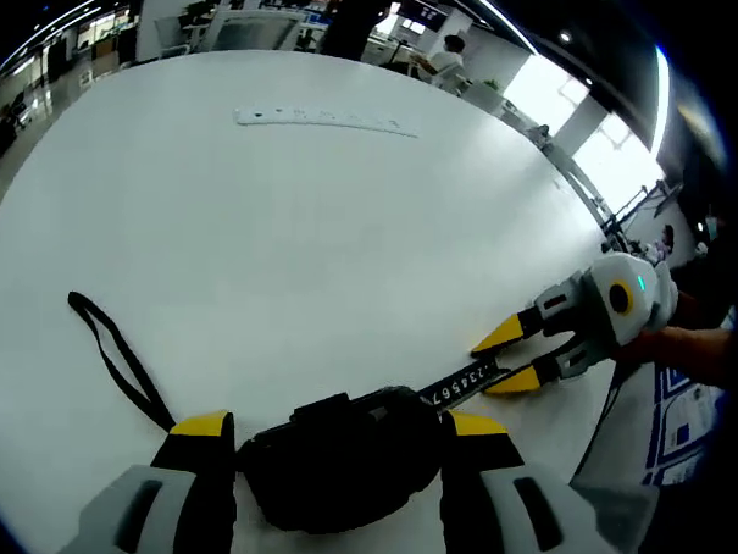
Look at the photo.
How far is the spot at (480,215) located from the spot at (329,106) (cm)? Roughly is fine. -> 25 centimetres
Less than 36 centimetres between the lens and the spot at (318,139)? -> yes
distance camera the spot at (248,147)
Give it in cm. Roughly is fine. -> 22 centimetres
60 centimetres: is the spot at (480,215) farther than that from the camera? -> no
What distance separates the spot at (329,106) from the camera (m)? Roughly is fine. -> 0.31 metres
